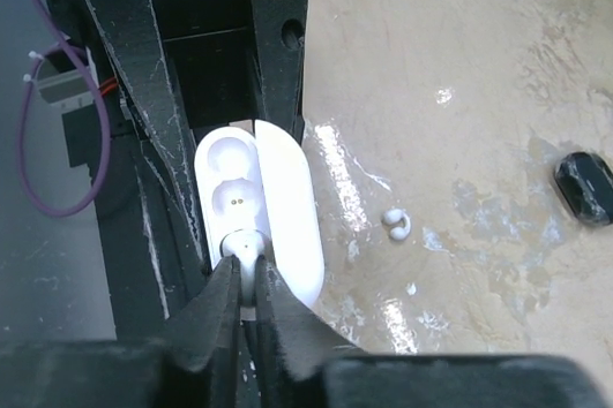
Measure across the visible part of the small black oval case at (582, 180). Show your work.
Actual span ≈ 6.1 cm
Opposite edges: (582, 151), (582, 223)
Apparent span = 223 - 151 = 72 px
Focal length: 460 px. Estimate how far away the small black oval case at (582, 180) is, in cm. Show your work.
Depth = focal length · actual span / apparent span = 460 · 6.1 / 72 = 39.0 cm
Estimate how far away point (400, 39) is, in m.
0.466
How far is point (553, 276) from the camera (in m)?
0.376
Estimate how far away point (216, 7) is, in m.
0.165
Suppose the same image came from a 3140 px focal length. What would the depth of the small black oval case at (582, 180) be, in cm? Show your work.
Depth = focal length · actual span / apparent span = 3140 · 6.1 / 72 = 266.0 cm
